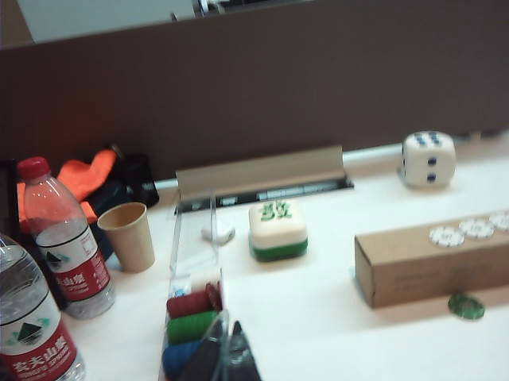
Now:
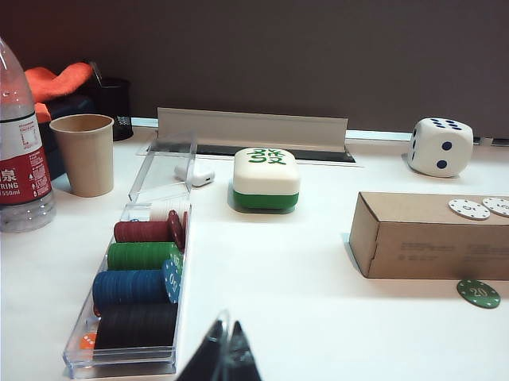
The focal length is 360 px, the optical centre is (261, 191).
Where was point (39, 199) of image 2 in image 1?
[103, 289]
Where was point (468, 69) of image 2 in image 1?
[442, 80]
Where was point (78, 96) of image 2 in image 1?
[110, 182]
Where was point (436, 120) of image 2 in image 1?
[419, 137]
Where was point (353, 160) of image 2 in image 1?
[353, 185]
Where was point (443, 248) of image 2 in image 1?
[429, 275]
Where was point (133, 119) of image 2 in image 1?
[156, 183]
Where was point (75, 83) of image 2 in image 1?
[105, 173]
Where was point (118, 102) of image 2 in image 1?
[141, 175]
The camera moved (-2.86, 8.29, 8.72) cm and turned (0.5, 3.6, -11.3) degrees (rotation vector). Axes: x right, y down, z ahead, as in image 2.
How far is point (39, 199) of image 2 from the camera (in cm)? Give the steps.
Match in image 1: (103, 289)
Lens distortion: small
Without the rotation = (103, 289) rotated by (-0.5, -3.6, 11.3) degrees = (58, 259)
Parallax in y = 259 - 199 = 60 px
Pixels from centre = 259 - 191 = 68 px
Depth = (focal length * move down - pixels from centre * move ahead) / parallax = (360 * 8.29 - 68 * 8.72) / 60 = (2984.4 - 592.96) / 60 = 2391.44 / 60 = 39.9 cm
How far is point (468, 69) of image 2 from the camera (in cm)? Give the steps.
Match in image 1: (442, 80)
Lens distortion: small
Without the rotation = (442, 80) rotated by (-0.5, -3.6, 11.3) degrees = (431, 121)
Parallax in y = 121 - 69 = 52 px
Pixels from centre = 121 - 191 = -70 px
Depth = (focal length * move down - pixels from centre * move ahead) / parallax = (360 * 8.29 - (-70) * 8.72) / 52 = (2984.4 - (-610.4)) / 52 = 3594.8 / 52 = 69.1 cm
